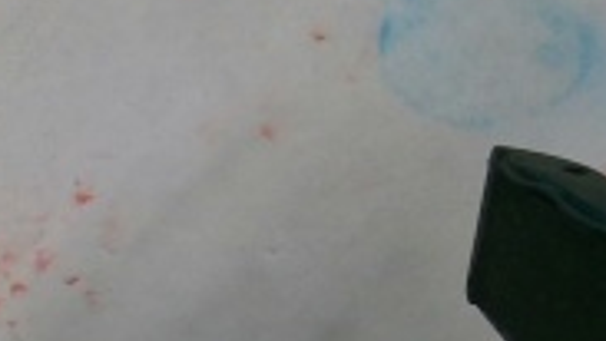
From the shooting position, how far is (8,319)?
15.1 cm

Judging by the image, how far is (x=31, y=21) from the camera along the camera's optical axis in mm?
198

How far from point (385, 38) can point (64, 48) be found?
0.084m

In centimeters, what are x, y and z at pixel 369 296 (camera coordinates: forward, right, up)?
(14.8, 1.3, -2.6)

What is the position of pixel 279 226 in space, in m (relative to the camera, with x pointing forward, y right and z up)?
(0.157, -0.005, -0.012)

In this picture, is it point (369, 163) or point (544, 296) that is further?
point (369, 163)

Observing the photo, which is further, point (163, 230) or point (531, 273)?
point (163, 230)

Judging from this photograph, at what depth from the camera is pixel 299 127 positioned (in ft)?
0.558

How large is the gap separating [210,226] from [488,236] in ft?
0.230

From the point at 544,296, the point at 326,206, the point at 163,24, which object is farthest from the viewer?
the point at 163,24

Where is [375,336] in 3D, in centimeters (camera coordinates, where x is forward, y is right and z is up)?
(14.3, 1.4, -3.3)

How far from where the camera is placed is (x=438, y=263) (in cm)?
15.0

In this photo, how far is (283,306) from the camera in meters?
0.148

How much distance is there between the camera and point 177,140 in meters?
0.172

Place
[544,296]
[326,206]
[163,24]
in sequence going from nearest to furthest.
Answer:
[544,296] < [326,206] < [163,24]

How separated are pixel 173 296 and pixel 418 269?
51 mm

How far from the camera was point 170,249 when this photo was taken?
0.156 m

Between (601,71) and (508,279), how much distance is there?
8.5cm

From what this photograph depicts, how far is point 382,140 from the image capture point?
0.166m

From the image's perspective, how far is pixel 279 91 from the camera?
176 millimetres

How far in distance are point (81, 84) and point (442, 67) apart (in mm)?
89

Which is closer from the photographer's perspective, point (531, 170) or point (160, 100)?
point (531, 170)
